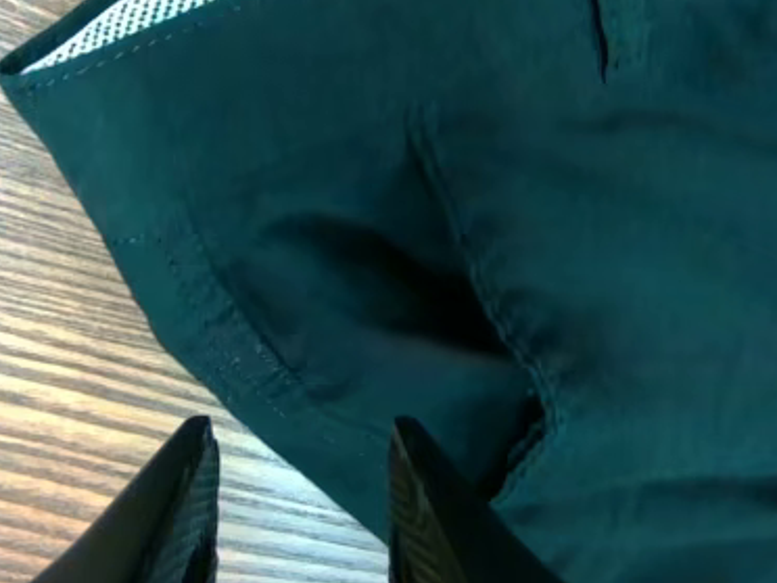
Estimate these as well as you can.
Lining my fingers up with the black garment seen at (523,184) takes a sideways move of 0.06 metres right.
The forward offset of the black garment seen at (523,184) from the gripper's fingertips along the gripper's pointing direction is 0.09 metres.
